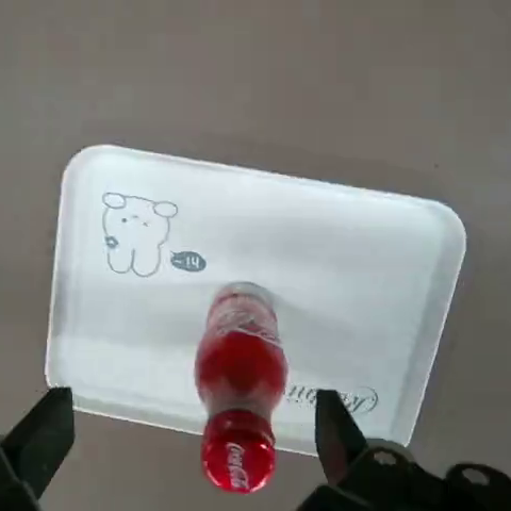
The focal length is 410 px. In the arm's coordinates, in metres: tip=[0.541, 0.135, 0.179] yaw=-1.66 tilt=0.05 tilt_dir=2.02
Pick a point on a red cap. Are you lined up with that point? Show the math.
Red cap: pixel (238, 463)
Where the gripper would land: (212, 331)
Error right in the picture ≈ 0.016 m
Error up in the picture ≈ -0.024 m
Picture right, in the arm's axes = (cos(yaw), sin(yaw)) = (cos(-1.66), sin(-1.66)) = (-0.089, -0.996)
Picture up, in the arm's axes = (-sin(yaw), cos(yaw)) = (0.996, -0.089)
Move = error right × picture right + error up × picture up = 0.016 × (-0.089, -0.996) + (-0.024) × (0.996, -0.089) = (-0.025, -0.014) m
Target = tip + move = (0.541, 0.135) + (-0.025, -0.014) = (0.516, 0.121) m
Distance to move = √((-0.025)² + (-0.014)²) = 0.029 m
Lined up (within 0.02 m)? 0.029 ≥ 0.02, so no
